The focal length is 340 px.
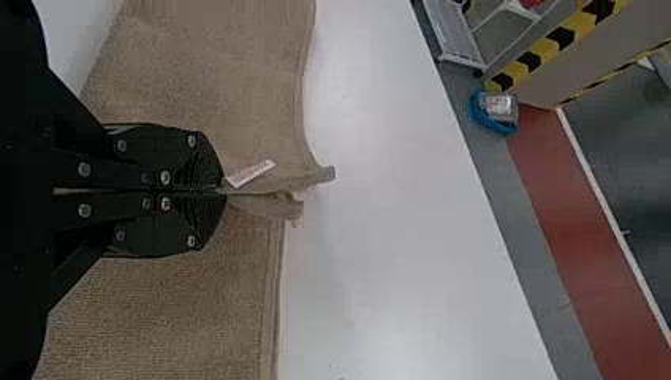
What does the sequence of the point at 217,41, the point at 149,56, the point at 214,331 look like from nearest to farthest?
1. the point at 214,331
2. the point at 149,56
3. the point at 217,41

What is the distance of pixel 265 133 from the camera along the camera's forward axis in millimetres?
318

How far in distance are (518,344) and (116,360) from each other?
38.5cm

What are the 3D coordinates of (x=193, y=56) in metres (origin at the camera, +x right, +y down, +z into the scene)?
(-0.135, -0.121, 0.313)

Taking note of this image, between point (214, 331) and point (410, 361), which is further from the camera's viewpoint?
point (410, 361)

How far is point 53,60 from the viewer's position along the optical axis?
26.2 cm

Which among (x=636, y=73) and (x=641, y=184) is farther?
(x=636, y=73)

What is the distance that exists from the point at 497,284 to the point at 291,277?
25.7cm

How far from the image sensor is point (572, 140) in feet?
8.628

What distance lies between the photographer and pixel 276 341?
10.32 inches

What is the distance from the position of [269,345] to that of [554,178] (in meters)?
2.481

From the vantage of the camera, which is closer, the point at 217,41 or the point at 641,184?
the point at 217,41

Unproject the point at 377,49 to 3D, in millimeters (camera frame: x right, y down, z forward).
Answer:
(51, -191, 472)

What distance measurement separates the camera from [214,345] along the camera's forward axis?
0.240 metres

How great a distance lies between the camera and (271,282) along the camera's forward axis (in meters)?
0.275

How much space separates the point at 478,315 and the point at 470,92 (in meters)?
2.056

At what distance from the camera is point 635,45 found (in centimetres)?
203.2

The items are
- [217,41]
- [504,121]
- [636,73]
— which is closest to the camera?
[217,41]

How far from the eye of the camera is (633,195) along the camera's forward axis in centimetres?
276.4

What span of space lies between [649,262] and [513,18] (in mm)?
1964

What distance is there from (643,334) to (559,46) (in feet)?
5.734

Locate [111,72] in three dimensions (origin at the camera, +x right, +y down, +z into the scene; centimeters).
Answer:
(-18.2, -9.3, 27.1)

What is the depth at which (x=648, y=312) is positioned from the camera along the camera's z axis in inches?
83.75
